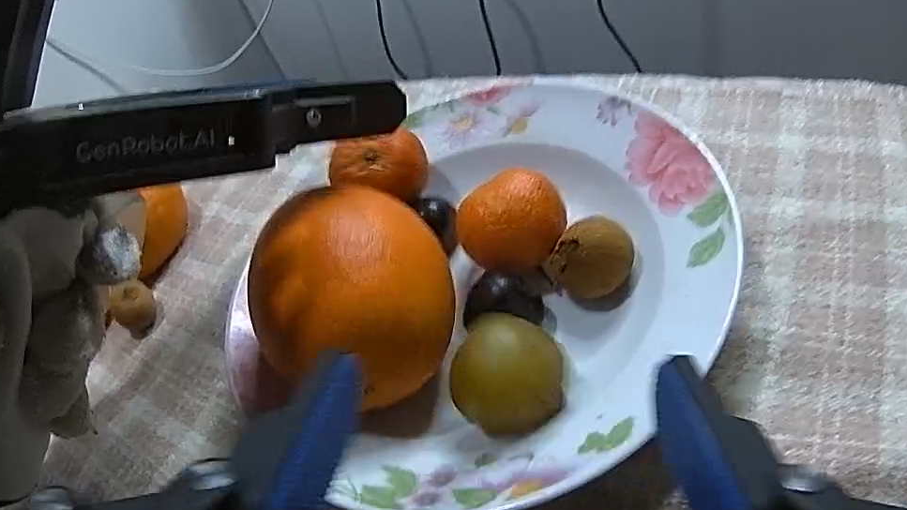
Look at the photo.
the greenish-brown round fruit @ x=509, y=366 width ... 3cm
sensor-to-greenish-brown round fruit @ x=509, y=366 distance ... 15cm
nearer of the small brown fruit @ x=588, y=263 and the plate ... the small brown fruit
